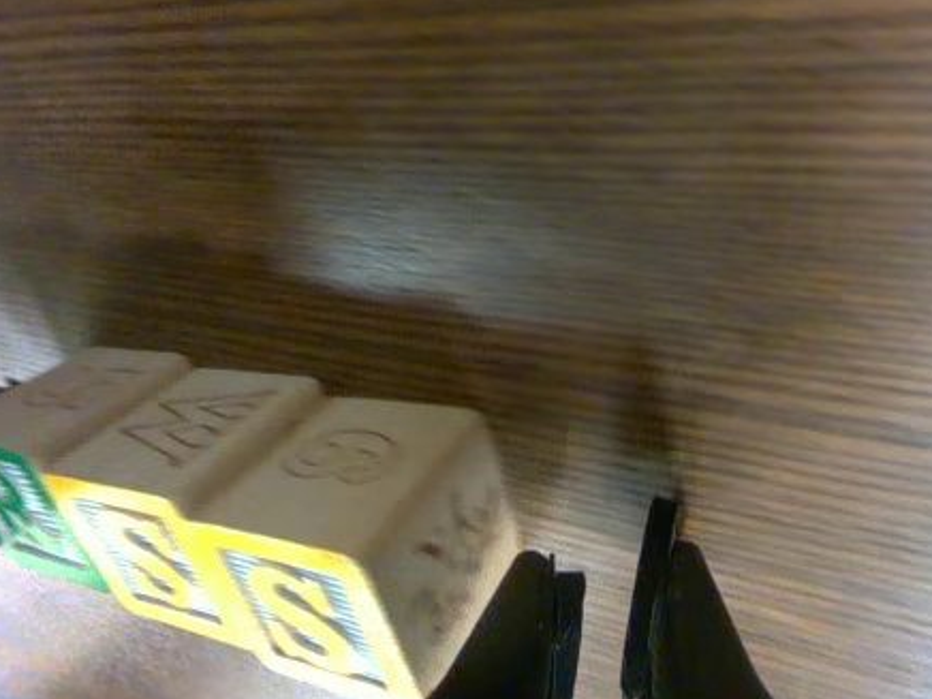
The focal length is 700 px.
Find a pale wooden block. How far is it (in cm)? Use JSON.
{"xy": [362, 529], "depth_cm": 8.5}
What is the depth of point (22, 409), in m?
0.115
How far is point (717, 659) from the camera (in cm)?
6.5
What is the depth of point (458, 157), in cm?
8.5
